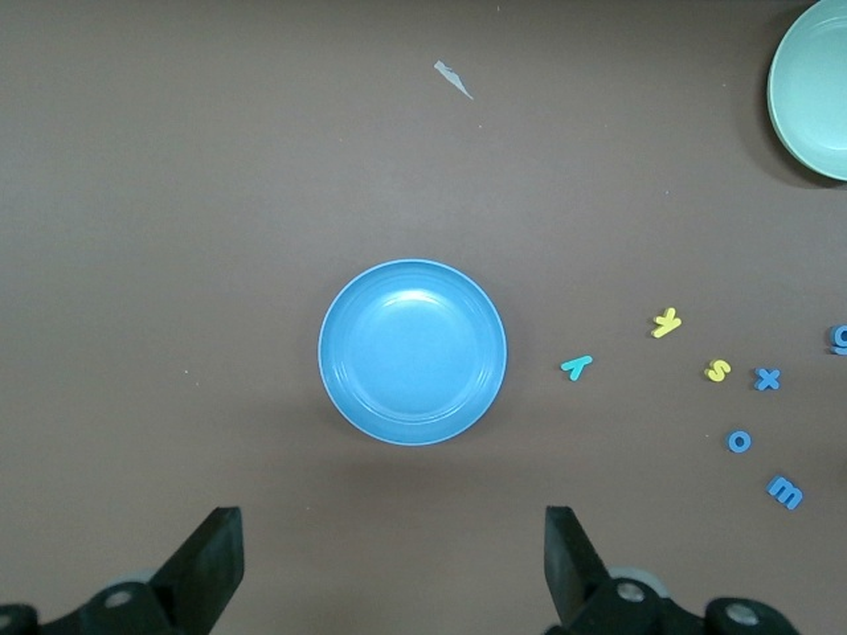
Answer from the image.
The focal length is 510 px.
tool tip to the blue plate @ (x=413, y=336) along axis: 15.6 in
up-down alignment to the blue plate @ (x=413, y=336), tool frame: up by 0.5 in
